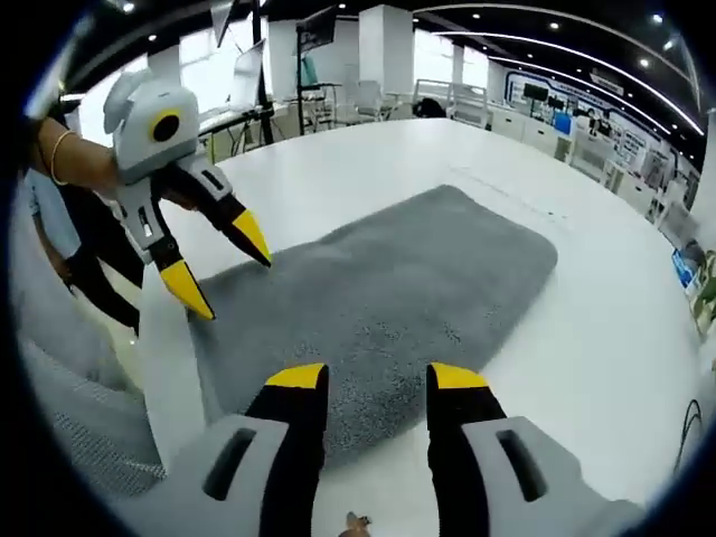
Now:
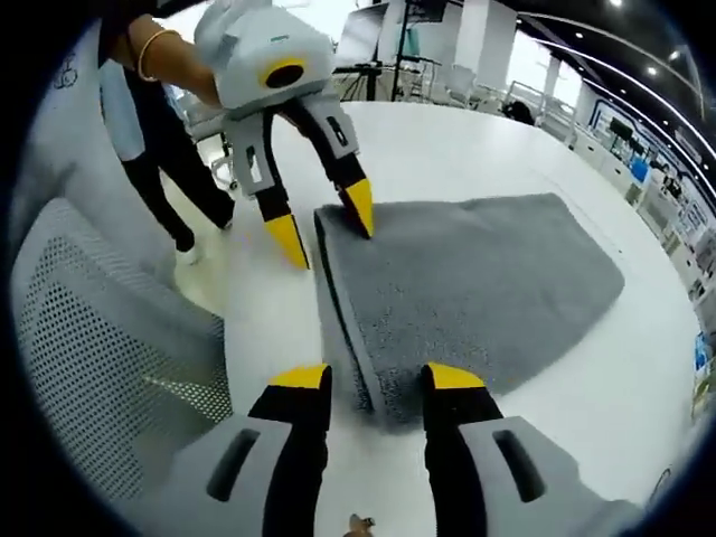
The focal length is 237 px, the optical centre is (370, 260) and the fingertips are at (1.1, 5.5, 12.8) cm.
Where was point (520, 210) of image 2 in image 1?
[415, 212]
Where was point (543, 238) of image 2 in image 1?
[446, 232]
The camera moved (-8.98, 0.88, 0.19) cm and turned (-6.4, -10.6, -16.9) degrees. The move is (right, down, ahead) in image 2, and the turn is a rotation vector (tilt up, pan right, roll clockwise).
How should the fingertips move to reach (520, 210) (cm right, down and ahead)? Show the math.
Same point in image 1: (415, 212)
Lens distortion: too large to triangulate
Estimated depth: about 25.1 cm
Right of the camera: about 19.0 cm
Down from the camera: about -6.3 cm
From the fingertips = (right, down, depth) - fingertips = (19.0, -6.3, 25.1) - (1.1, 5.5, 12.8) = (17.9, -11.8, 12.3) cm
Would the fingertips close on that exact spot? no
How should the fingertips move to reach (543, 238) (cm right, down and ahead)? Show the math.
Same point in image 1: (446, 232)
Lens distortion: too large to triangulate
Estimated depth: about 22.4 cm
Right of the camera: about 20.3 cm
Down from the camera: about -2.6 cm
From the fingertips = (right, down, depth) - fingertips = (20.3, -2.6, 22.4) - (1.1, 5.5, 12.8) = (19.2, -8.1, 9.6) cm
Would the fingertips close on that exact spot? no
